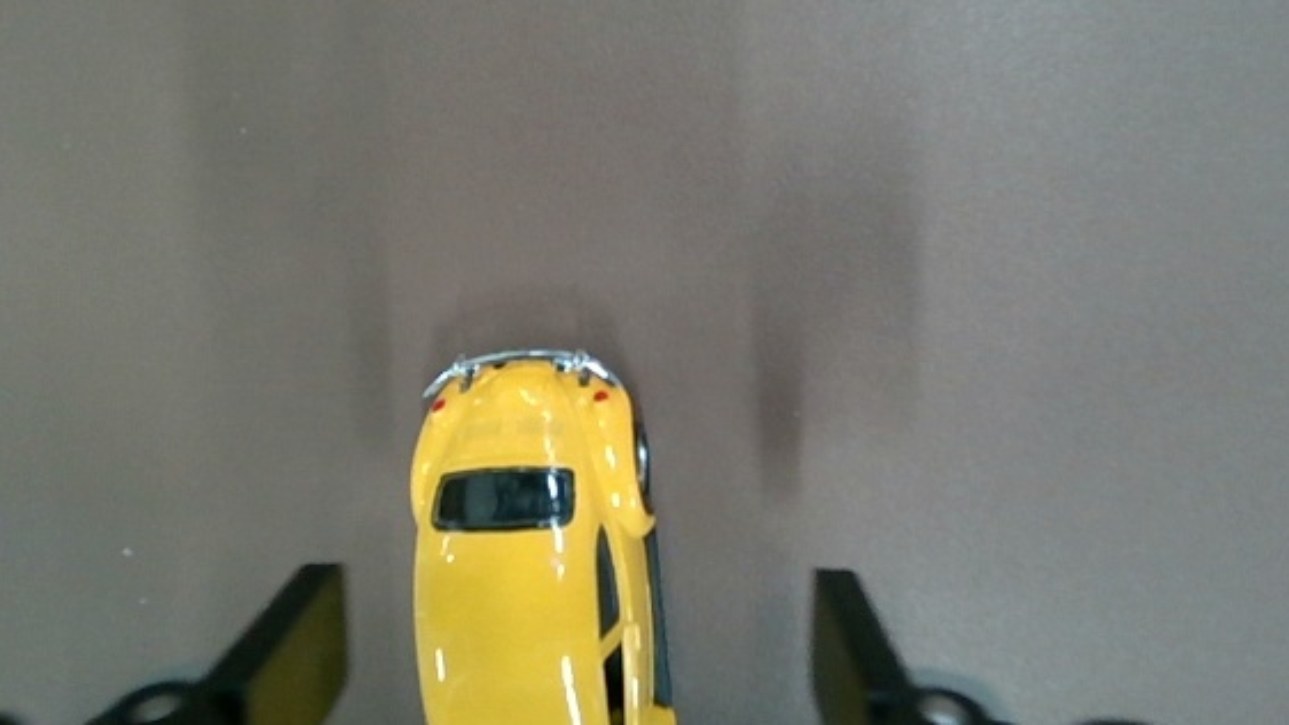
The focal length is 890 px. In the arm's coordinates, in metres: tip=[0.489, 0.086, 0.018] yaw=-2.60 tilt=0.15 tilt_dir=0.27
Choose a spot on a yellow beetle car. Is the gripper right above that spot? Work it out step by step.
Yellow beetle car: at (540, 625)
Where the gripper would land: (587, 597)
Error right in the picture ≈ -0.005 m
Error up in the picture ≈ 0.001 m
Picture right, in the arm's axes = (cos(yaw), sin(yaw)) = (cos(-2.60), sin(-2.60)) = (-0.857, -0.516)
Picture up, in the arm's axes = (-sin(yaw), cos(yaw)) = (0.516, -0.857)
Move = error right × picture right + error up × picture up = -0.005 × (-0.857, -0.516) + 0.001 × (0.516, -0.857) = (0.005, 0.002) m
New position = tip + move = (0.489, 0.086) + (0.005, 0.002) = (0.494, 0.088) m
Length of the move = √(0.005² + 0.002²) = 0.005 m
Lined up (within 0.02 m)? 0.005 < 0.02, so yes
